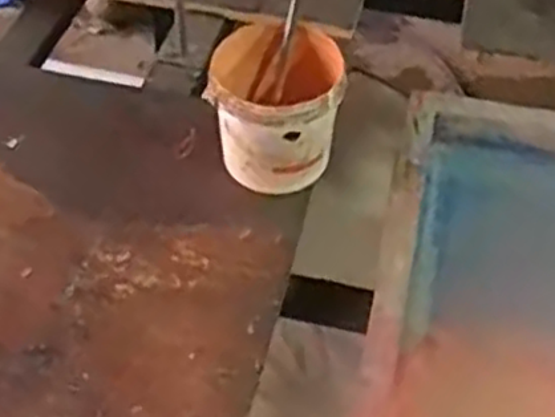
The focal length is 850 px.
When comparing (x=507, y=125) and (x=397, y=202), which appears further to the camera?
(x=507, y=125)

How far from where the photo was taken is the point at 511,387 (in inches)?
30.07

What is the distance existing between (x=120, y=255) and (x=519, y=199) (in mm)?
407

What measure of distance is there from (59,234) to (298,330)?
0.663m

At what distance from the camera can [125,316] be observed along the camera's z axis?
763mm

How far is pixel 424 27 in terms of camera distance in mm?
2287

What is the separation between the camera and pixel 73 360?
72.7 centimetres

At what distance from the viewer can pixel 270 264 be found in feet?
2.609

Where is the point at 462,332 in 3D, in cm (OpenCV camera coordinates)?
(17.4, 11.6, 79.9)

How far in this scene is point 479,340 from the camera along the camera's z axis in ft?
2.603

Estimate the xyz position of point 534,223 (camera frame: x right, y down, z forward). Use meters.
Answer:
(0.260, 0.015, 0.859)

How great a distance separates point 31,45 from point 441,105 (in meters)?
0.578

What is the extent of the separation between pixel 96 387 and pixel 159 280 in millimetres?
120

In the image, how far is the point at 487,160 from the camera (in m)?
0.894

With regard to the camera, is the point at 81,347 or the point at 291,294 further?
the point at 291,294

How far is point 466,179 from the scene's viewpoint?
34.71 inches

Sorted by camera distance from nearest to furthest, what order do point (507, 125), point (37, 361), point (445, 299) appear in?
point (37, 361), point (445, 299), point (507, 125)

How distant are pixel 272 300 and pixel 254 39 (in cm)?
27.6

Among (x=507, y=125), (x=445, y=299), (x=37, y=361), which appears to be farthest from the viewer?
(x=507, y=125)

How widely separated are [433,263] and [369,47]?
5.195ft

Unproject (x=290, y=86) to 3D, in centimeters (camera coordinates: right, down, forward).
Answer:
(1.3, -12.6, 87.6)

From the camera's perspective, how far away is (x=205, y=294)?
0.783 meters

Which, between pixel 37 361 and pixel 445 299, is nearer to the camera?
pixel 37 361
